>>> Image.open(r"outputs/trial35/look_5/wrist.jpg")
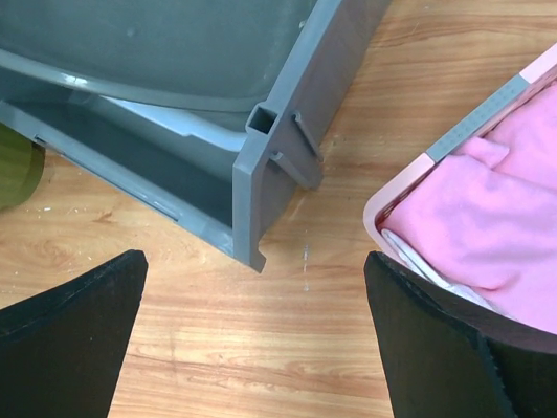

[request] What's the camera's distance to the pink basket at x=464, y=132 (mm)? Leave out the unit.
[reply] 273
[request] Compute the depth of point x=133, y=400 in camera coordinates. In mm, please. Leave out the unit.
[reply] 393
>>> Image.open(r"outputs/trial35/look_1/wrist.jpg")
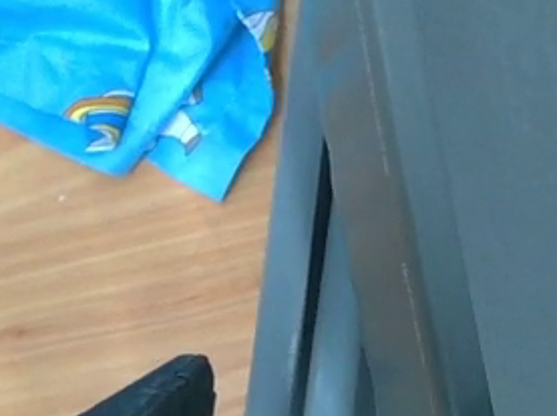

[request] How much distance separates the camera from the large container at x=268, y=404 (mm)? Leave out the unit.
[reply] 207
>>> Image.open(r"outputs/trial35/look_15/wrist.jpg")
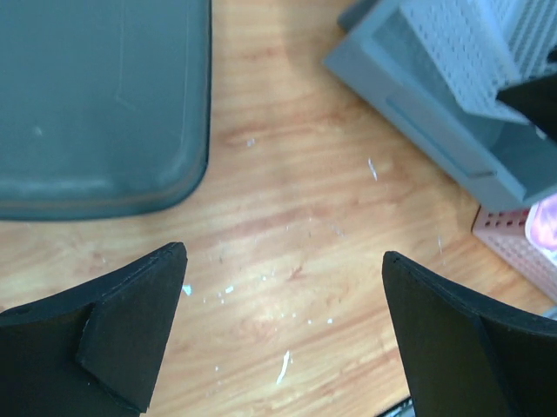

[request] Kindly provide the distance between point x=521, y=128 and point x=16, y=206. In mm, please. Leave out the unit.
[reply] 572
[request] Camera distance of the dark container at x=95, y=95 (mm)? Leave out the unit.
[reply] 241
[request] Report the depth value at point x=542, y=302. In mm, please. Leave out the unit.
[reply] 549
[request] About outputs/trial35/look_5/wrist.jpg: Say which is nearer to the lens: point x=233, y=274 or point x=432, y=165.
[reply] point x=432, y=165
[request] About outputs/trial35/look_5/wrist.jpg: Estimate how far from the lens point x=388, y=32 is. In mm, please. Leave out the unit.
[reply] 379
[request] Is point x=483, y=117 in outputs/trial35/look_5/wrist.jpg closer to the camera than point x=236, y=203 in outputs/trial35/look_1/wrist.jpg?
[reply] Yes.
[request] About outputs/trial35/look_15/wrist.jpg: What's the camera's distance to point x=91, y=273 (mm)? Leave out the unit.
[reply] 293
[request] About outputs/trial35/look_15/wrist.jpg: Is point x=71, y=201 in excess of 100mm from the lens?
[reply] Yes.
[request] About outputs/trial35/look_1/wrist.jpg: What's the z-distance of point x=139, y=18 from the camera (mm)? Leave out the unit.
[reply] 391
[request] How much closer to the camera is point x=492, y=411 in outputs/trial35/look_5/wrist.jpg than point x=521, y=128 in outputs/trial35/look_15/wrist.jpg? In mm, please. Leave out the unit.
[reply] 393
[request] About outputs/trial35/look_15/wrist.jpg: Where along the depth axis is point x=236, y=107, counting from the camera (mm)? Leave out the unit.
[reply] 346
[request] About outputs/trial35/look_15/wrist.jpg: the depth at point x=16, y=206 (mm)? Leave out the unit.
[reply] 244
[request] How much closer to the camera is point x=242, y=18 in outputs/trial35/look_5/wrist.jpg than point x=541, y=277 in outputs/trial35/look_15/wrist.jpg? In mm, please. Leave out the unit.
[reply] 187
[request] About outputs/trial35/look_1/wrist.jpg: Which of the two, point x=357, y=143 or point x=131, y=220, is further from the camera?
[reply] point x=131, y=220
